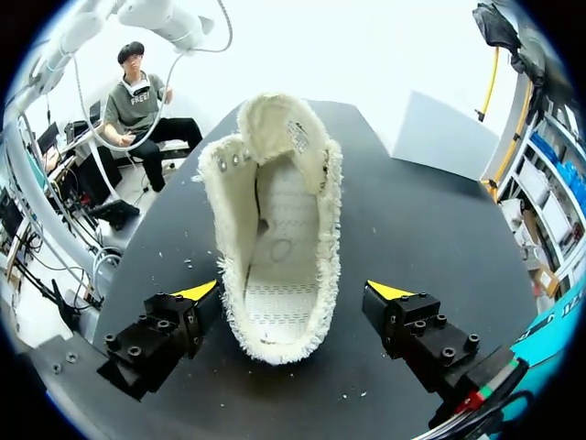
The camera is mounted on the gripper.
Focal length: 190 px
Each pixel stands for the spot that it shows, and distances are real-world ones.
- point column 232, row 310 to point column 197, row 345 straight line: 0.034 meters
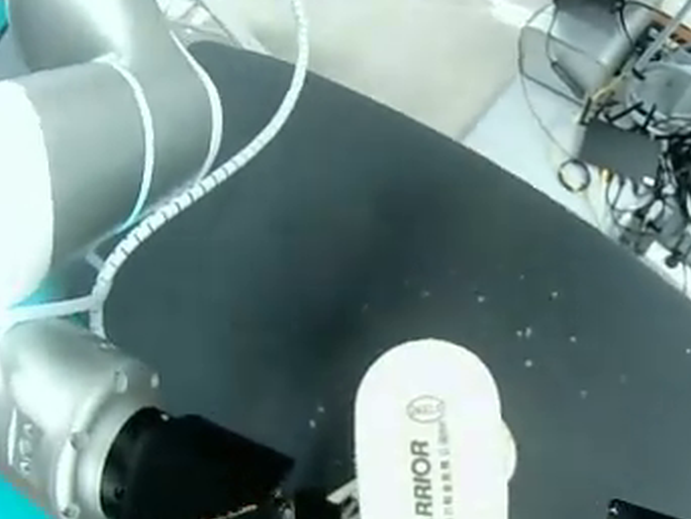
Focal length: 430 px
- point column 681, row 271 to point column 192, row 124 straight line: 1.034 meters
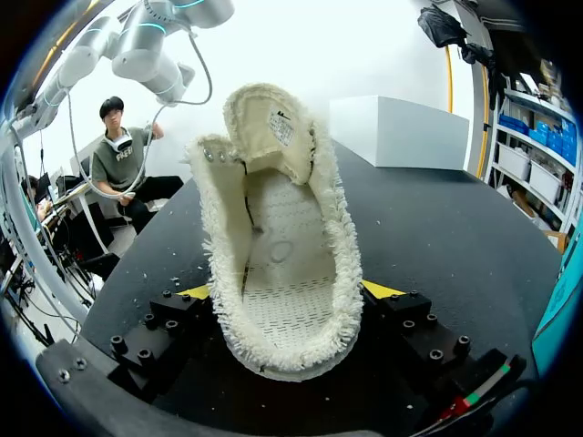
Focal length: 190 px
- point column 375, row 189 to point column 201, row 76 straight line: 1.577 meters
